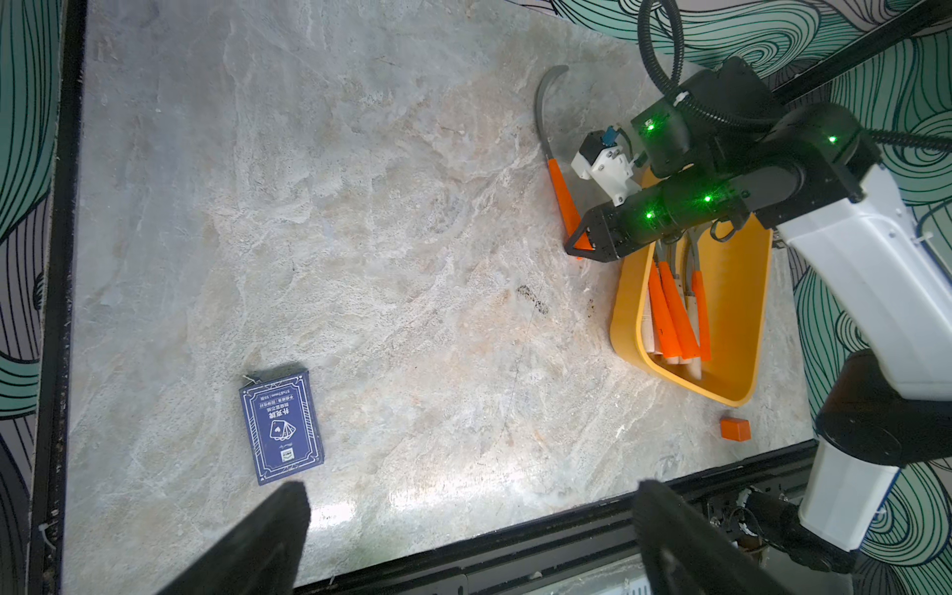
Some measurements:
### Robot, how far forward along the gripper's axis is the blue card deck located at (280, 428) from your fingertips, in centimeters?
Around 18.3 cm to go.

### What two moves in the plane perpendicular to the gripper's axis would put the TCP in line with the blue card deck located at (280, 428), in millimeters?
Go 189 mm to the left and 167 mm down.

